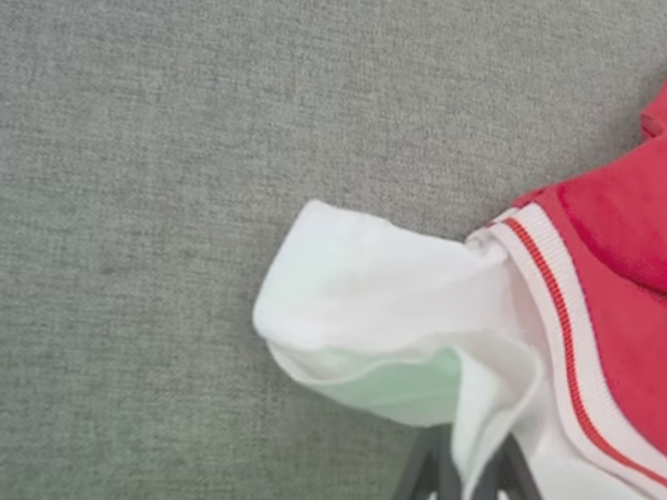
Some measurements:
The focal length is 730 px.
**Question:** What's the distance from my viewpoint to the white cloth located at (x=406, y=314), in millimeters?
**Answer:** roughly 147 mm

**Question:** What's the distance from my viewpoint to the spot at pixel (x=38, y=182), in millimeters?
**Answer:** roughly 173 mm

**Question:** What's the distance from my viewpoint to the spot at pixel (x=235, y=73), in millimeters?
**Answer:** roughly 196 mm

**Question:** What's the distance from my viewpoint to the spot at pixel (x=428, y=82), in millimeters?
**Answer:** roughly 204 mm

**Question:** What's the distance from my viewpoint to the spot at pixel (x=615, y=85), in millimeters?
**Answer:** roughly 213 mm

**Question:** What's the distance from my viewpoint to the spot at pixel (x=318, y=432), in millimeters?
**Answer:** roughly 157 mm

